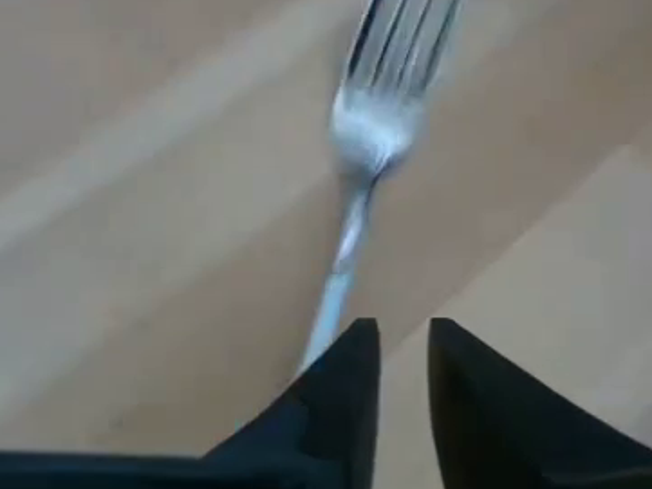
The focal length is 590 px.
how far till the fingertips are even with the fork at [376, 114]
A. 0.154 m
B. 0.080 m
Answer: B. 0.080 m
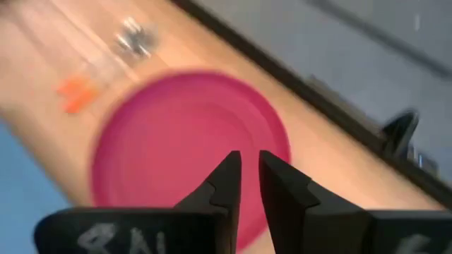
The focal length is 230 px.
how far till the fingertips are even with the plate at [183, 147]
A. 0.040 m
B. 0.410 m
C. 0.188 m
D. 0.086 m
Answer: C. 0.188 m
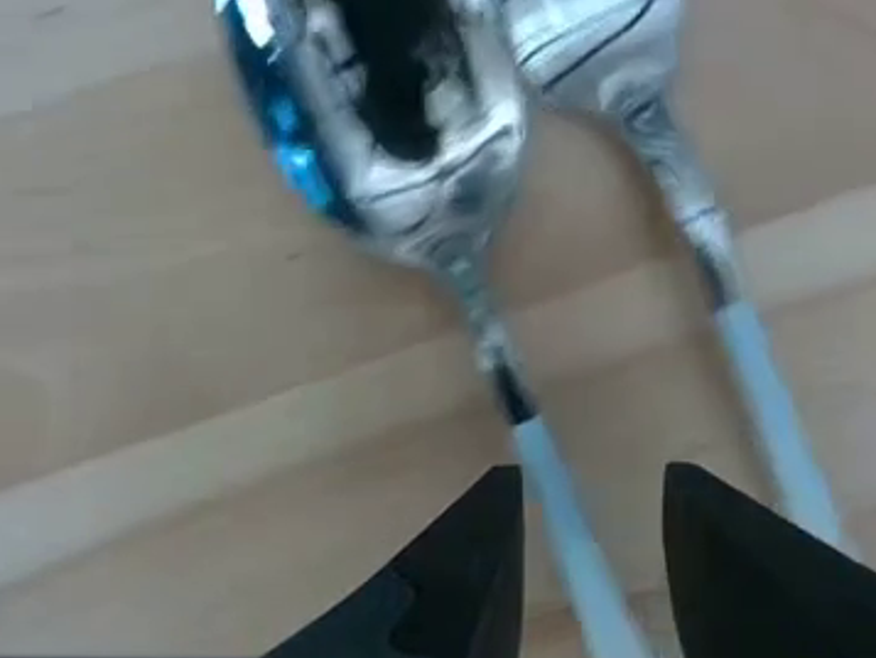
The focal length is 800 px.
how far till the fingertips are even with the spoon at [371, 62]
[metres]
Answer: 0.008 m
